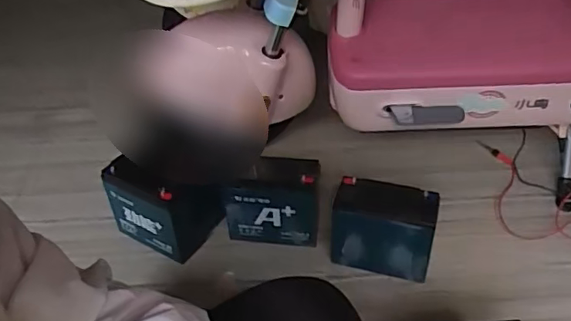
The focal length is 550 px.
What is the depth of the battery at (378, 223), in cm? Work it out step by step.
Edges: (331, 217), (434, 237)
True span ~ 19.5 cm
Apparent span = sqrt((434 - 331)**2 + (237 - 217)**2) = 105 px
Distance = focal length * true span / apparent span = 550 * 19.5 / 105 = 102.1 cm
